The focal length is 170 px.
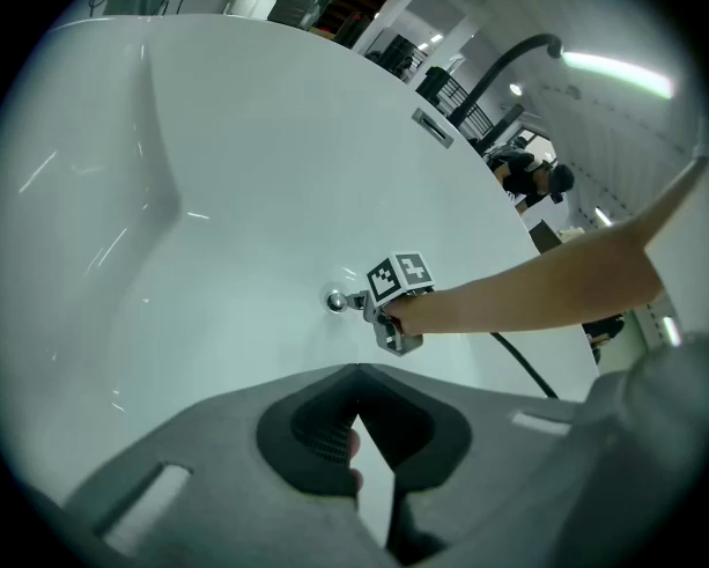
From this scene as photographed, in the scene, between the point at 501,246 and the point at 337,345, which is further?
the point at 501,246

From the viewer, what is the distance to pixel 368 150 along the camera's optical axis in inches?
12.41

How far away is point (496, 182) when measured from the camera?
14.69 inches

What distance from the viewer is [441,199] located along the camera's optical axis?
1.329ft

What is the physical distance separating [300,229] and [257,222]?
107mm

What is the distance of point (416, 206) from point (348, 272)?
260mm

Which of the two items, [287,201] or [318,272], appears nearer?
[287,201]

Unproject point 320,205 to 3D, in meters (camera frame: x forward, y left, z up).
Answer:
(0.388, 0.079, 0.185)

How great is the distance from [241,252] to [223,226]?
8.2cm

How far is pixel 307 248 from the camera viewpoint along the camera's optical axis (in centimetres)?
43.9

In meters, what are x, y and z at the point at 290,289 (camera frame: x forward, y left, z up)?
(0.427, 0.160, -0.015)

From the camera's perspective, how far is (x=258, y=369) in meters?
0.34

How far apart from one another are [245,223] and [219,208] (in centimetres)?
7.8

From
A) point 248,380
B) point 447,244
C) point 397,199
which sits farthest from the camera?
point 447,244

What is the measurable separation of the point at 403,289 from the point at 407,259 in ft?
0.18

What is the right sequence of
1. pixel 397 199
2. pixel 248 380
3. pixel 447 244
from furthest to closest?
pixel 447 244 → pixel 397 199 → pixel 248 380

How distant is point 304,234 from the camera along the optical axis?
424 mm

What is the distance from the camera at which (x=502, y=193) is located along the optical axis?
0.40 m

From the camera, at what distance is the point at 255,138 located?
0.867 ft

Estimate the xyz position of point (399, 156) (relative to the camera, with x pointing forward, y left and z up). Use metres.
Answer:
(0.328, -0.097, 0.280)

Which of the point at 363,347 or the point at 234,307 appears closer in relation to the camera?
the point at 234,307

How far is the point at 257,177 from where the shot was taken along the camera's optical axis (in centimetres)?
32.1

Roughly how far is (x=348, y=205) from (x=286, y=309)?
0.29 m
